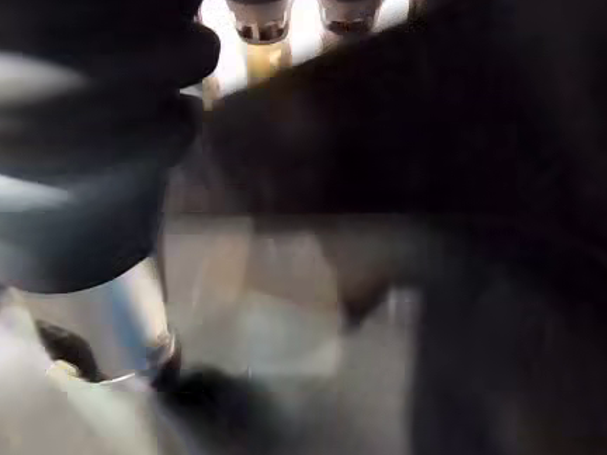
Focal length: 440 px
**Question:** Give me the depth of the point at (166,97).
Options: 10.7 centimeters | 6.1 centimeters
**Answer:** 6.1 centimeters

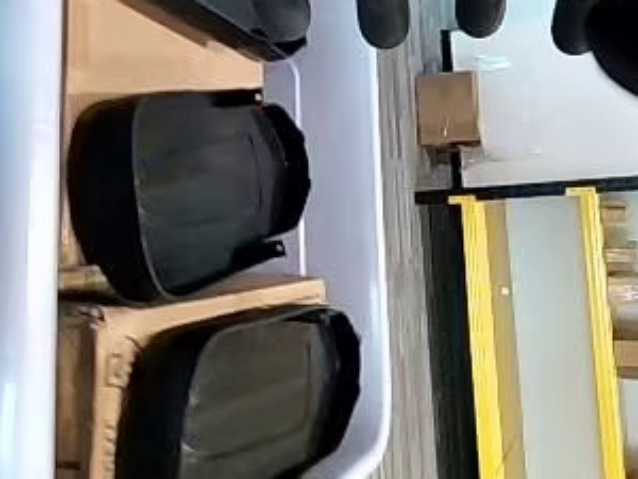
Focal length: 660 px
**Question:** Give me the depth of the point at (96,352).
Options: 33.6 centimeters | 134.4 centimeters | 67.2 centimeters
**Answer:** 33.6 centimeters

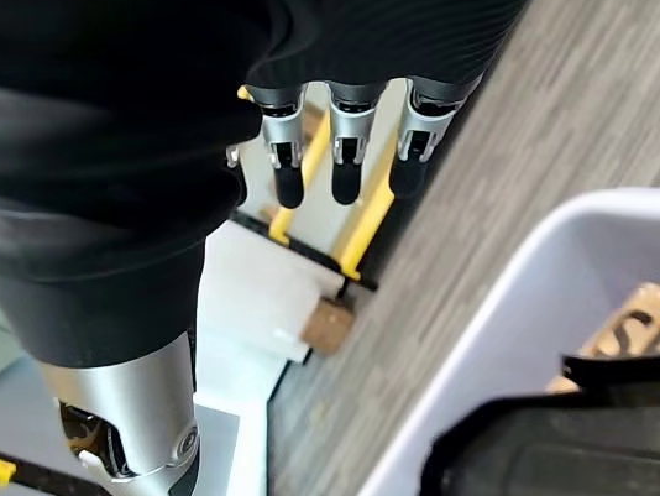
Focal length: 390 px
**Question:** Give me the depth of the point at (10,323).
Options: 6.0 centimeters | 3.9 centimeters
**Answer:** 6.0 centimeters

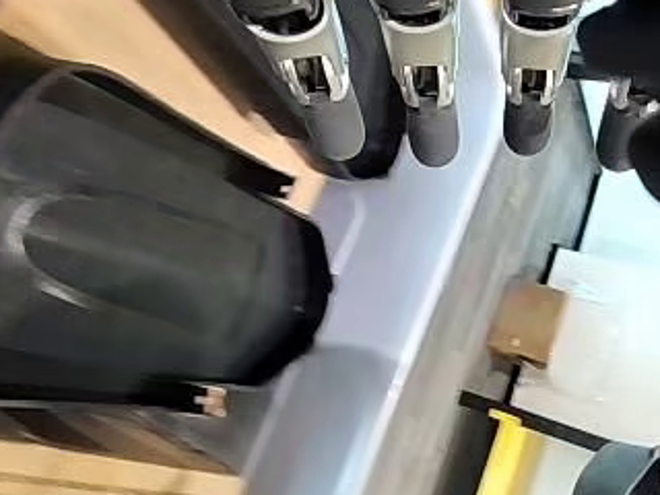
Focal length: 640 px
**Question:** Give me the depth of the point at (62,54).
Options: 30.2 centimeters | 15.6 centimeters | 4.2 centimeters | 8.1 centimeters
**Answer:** 30.2 centimeters

